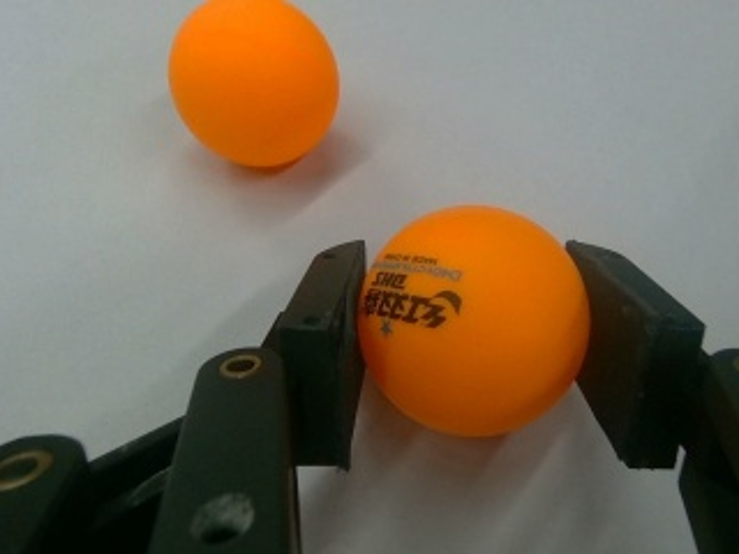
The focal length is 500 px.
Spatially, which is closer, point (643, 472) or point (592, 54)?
point (643, 472)

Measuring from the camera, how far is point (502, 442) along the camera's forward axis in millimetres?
102

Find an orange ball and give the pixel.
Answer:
(472, 317)

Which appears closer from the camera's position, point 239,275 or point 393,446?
point 393,446

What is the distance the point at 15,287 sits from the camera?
0.400ft

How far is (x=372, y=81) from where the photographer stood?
15.7 centimetres

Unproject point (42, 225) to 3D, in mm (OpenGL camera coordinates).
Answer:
(-80, 13, -131)

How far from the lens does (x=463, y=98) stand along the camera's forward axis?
15.3cm

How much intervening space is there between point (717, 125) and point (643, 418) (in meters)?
0.122

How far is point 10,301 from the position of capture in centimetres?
12.0

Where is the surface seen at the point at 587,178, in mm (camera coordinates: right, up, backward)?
(62, 28, -137)

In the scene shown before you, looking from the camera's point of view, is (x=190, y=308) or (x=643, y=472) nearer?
(x=643, y=472)

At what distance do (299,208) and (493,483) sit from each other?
3.16 inches

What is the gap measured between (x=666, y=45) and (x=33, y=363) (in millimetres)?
209

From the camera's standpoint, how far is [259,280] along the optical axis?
0.122m

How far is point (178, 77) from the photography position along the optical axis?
11.7 centimetres

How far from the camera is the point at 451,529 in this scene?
0.309ft

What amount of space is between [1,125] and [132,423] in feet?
0.327
